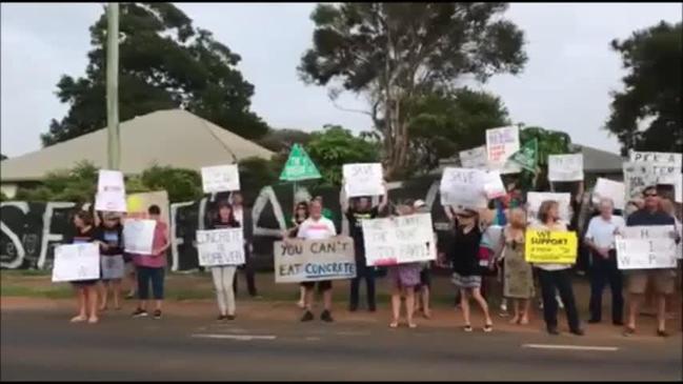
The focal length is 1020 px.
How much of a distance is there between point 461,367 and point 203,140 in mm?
28104

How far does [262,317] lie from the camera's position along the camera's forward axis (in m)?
14.8

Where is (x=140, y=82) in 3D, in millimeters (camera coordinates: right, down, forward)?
(-11777, -6413, 59750)

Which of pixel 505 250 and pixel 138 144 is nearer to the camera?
pixel 505 250

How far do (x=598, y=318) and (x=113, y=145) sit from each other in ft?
33.7

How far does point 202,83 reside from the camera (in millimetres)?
62188

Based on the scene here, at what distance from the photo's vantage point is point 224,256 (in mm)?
14164

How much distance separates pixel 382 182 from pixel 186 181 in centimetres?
1056

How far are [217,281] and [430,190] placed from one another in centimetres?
602

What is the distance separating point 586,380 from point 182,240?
41.0 feet

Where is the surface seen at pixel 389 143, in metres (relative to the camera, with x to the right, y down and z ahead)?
(1.95, -1.95, 41.09)

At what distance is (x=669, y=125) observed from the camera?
36781mm

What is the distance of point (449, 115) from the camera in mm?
36750

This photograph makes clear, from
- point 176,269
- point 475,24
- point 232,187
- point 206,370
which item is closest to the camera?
point 206,370

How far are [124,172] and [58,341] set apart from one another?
2387 centimetres

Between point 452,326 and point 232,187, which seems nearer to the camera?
point 452,326

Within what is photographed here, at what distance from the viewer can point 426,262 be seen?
1398 centimetres

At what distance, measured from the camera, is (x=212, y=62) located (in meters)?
64.4

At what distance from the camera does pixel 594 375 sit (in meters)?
9.32

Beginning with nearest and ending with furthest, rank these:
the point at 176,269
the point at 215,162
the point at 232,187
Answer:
the point at 232,187
the point at 176,269
the point at 215,162

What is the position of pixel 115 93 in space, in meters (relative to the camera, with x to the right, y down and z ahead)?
(-4.41, -1.93, 19.89)

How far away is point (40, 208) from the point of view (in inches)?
852
